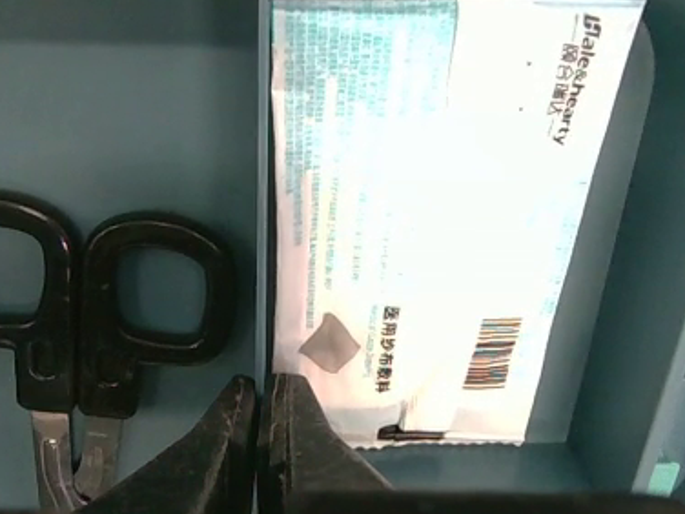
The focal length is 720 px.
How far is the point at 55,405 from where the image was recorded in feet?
0.48

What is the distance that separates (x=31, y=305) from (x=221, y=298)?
4.0 cm

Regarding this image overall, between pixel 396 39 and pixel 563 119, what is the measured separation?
3.2cm

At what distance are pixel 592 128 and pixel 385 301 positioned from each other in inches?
1.87

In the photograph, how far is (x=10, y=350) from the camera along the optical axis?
14.9 centimetres

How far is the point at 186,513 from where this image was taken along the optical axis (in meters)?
0.07

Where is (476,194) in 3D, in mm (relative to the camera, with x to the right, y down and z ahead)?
(23, -11, 128)

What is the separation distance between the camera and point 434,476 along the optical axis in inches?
6.29

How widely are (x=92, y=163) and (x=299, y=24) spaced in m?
0.05

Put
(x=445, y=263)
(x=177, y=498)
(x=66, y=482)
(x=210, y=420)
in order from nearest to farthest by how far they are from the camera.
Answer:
(x=177, y=498), (x=210, y=420), (x=445, y=263), (x=66, y=482)

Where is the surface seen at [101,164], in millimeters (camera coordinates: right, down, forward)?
(-45, -17, 133)

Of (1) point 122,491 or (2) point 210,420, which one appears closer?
(1) point 122,491

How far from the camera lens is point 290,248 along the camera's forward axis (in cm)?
13.2

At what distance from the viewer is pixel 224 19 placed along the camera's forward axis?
0.12 m

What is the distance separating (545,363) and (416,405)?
1.16 inches

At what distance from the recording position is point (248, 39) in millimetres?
125

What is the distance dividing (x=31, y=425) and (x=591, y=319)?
0.12 m

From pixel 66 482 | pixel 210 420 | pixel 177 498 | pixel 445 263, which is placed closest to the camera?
pixel 177 498

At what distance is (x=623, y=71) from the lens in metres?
0.13

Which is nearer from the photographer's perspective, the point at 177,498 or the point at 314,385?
the point at 177,498

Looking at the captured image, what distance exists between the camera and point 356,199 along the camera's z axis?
0.418 feet

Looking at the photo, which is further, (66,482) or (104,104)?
(66,482)

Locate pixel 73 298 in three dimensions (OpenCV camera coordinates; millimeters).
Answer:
(-54, 8, 140)
